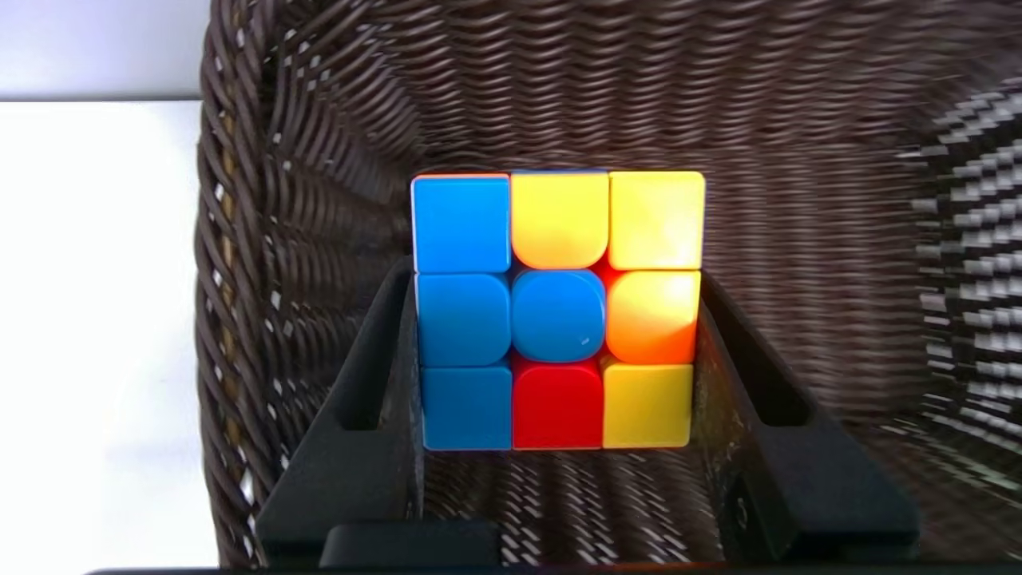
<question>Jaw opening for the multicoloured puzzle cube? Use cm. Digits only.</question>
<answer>6.1</answer>
